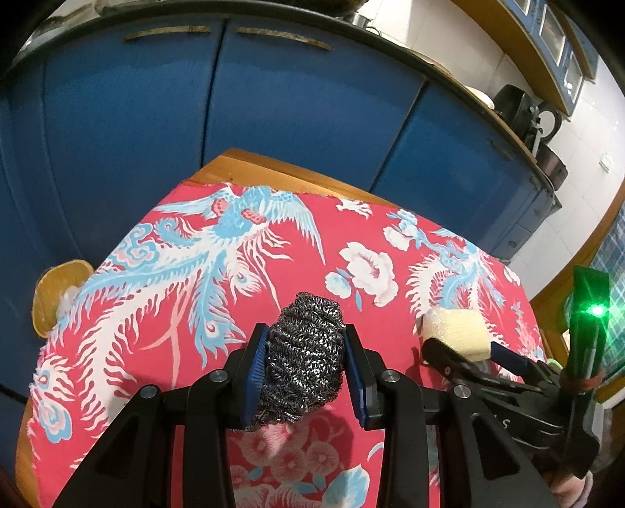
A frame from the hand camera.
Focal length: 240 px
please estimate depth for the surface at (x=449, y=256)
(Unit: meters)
Around 0.286 m.
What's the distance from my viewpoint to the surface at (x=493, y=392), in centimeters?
Around 9.1 cm.
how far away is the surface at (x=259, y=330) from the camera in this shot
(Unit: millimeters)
Around 107 mm.
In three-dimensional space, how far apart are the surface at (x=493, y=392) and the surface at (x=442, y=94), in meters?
Around 0.541 m.
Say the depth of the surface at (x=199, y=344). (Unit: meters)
Around 0.134 m.
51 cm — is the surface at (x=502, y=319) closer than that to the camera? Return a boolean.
True
